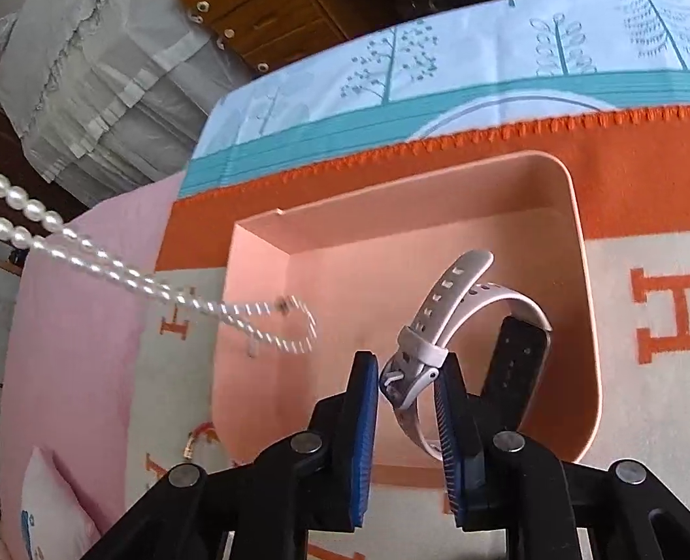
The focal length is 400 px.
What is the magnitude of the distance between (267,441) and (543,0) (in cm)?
37.1

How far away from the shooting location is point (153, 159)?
1.49 meters

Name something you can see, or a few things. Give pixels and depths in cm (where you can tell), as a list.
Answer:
- pearl necklace (1, 228)
- pale pink watch (471, 304)
- pink tray (585, 317): 12.6 cm

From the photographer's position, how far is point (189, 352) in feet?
1.02

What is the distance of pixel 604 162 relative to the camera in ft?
0.57

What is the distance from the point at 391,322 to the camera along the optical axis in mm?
217

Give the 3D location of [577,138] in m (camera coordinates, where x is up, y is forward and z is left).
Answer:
(0.081, 0.187, -0.128)

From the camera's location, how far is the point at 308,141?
312 millimetres

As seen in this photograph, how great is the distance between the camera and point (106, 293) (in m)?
0.74

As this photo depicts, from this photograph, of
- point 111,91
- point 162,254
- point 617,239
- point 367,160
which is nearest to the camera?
point 617,239

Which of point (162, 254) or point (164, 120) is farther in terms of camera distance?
point (164, 120)

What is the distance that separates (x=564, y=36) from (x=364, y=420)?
0.924ft

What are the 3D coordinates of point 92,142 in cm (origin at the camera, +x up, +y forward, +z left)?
(56.0, 138.1, 109.5)

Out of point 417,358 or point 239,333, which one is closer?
point 417,358

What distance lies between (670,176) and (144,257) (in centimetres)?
74.5

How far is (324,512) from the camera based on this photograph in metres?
0.07

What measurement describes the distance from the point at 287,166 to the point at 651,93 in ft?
0.90

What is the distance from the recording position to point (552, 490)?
58 millimetres
